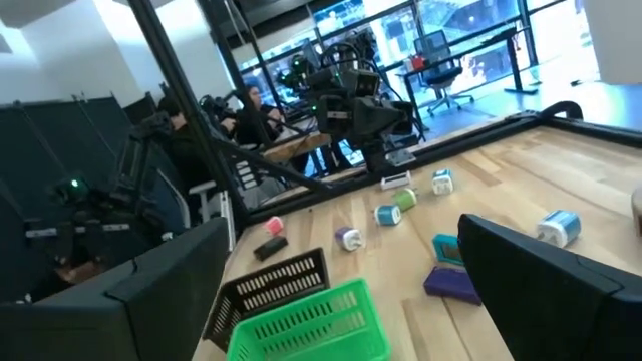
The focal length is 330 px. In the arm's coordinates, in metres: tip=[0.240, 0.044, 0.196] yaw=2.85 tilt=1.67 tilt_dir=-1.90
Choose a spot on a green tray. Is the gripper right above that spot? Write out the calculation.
Green tray: at (322, 329)
Where the gripper would land: below the picture
Offset right in the picture ≈ -0.088 m
Offset up in the picture ≈ 0.205 m
Picture right, in the arm's axes = (cos(yaw), sin(yaw)) = (cos(2.85), sin(2.85)) = (-0.958, 0.287)
Picture up, in the arm's axes = (-sin(yaw), cos(yaw)) = (-0.287, -0.958)
Move = offset right × picture right + offset up × picture up = -0.088 × (-0.958, 0.287) + 0.205 × (-0.287, -0.958) = (0.025, -0.222) m
Goal = tip + move = (0.240, 0.044) + (0.025, -0.222) = (0.265, -0.178) m
Distance to move = √(0.025² + (-0.222)²) = 0.223 m
Lined up (within 0.02 m)? 0.223 ≥ 0.02, so no
